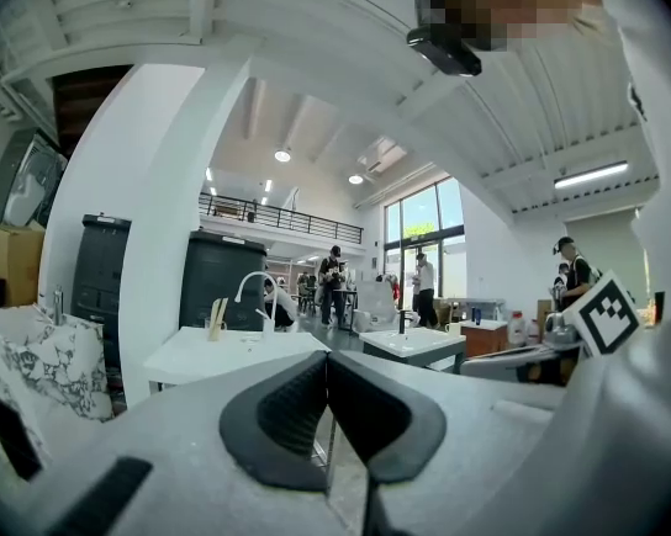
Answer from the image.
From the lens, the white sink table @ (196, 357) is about 0.537 m away.
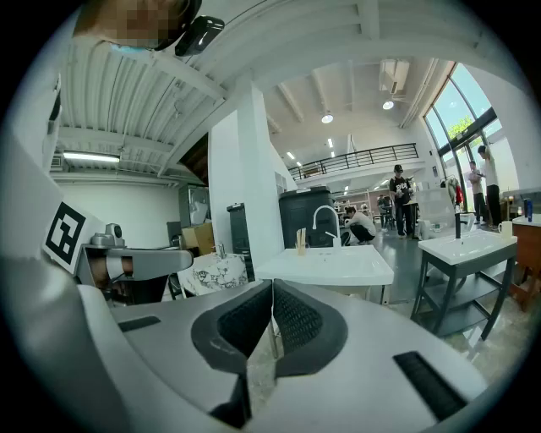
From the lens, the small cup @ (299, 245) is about 0.950 m away.
